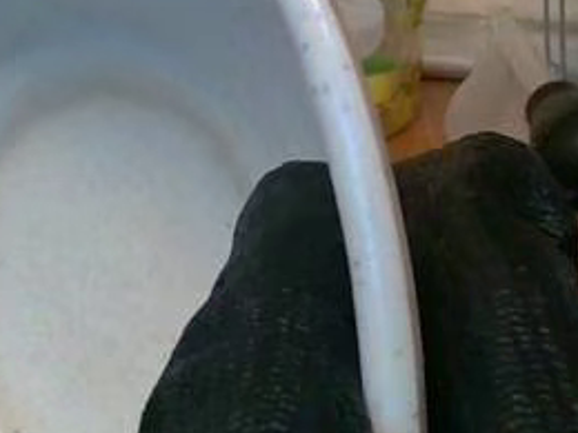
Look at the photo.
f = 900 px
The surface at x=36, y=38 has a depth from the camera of 0.142 m.
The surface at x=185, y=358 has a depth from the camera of 0.065 m.
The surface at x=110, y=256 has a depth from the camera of 0.141 m.
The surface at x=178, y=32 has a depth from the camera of 0.120 m.
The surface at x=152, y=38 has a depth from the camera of 0.125 m.
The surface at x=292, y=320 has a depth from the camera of 0.063 m.
